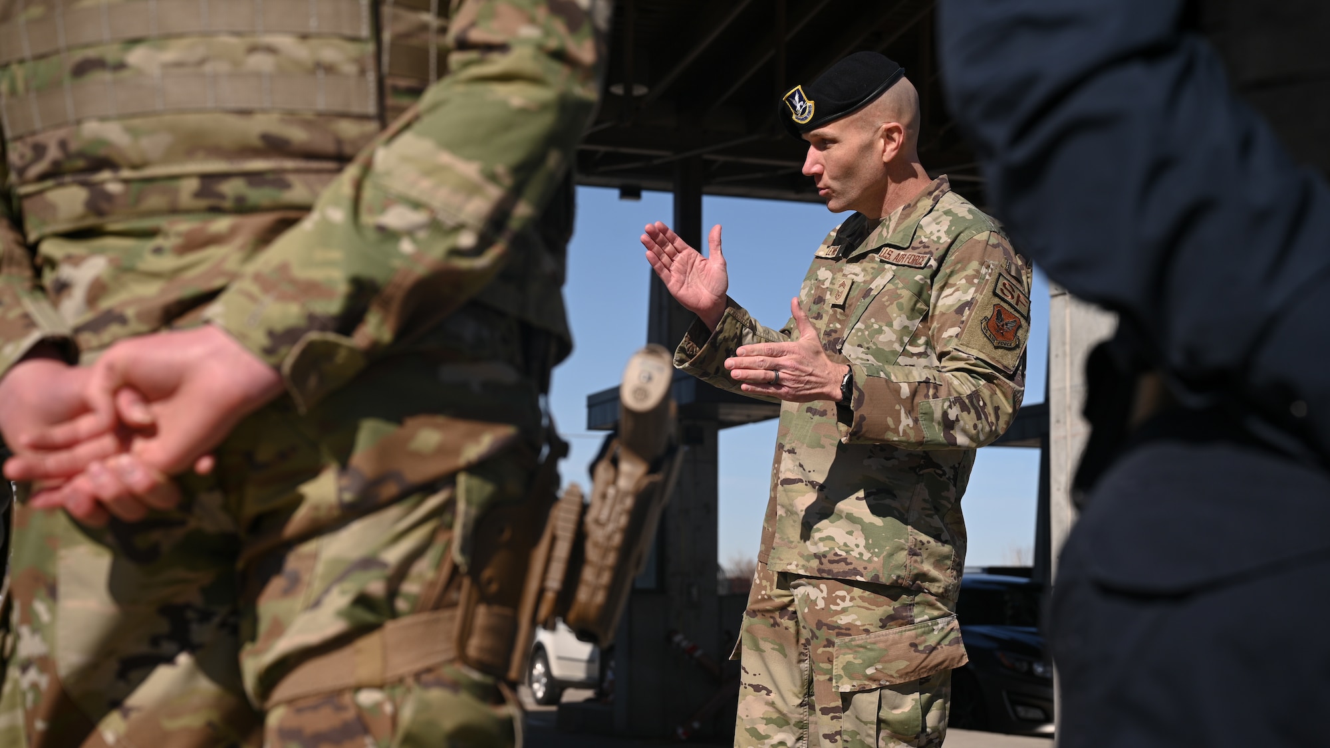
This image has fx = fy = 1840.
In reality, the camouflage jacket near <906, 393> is 2 feet wide.
